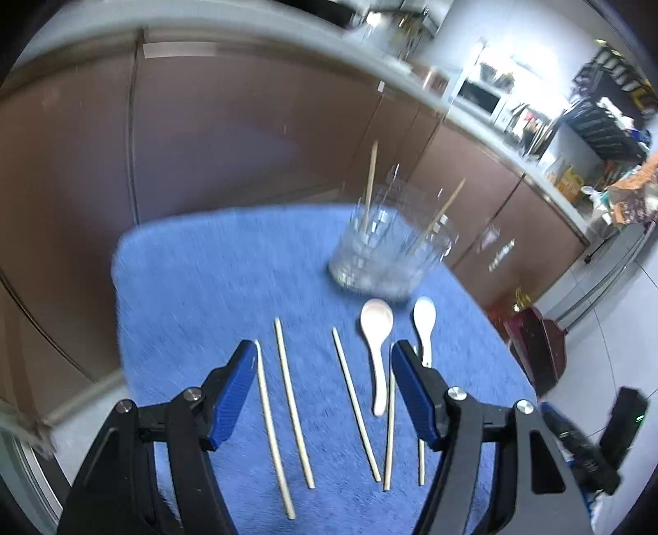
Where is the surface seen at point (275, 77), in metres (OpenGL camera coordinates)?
(-0.077, 0.307, -0.294)

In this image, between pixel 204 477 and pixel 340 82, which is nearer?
pixel 204 477

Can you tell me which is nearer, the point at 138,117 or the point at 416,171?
the point at 138,117

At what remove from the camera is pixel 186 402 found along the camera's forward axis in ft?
0.22

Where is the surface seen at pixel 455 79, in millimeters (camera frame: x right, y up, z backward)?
(830, 1265, -1085)

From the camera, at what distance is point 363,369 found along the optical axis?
0.29 m

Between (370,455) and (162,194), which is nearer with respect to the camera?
(370,455)

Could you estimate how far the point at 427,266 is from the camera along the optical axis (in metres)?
0.34

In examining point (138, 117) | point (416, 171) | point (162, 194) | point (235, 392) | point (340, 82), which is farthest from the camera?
point (416, 171)

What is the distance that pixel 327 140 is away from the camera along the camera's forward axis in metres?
0.51

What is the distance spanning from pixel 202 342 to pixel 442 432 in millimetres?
246

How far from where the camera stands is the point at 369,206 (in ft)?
1.01

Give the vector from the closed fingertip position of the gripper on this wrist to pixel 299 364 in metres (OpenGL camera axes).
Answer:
(-0.029, -0.061, -0.134)

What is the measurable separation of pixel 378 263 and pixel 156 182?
0.34 meters

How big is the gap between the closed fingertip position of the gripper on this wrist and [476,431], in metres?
0.09

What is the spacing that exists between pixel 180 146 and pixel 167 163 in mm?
30

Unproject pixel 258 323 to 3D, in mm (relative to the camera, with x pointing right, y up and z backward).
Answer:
(-77, -53, -281)

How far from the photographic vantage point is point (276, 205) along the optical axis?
21.55 inches

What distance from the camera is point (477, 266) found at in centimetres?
108.4

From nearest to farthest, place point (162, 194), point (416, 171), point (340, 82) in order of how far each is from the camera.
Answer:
point (162, 194) → point (340, 82) → point (416, 171)

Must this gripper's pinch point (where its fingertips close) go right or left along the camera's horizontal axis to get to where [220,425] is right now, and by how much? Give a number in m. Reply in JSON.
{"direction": "left", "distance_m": 0.033}

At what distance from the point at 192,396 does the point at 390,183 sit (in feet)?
3.54

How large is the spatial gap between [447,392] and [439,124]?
3.975ft

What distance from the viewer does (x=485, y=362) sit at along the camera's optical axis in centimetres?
36.4

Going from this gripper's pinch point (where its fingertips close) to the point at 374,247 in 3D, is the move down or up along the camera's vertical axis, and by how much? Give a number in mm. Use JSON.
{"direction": "up", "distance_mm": 71}

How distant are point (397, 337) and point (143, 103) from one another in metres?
0.46

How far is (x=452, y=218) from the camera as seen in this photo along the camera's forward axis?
1.08 m
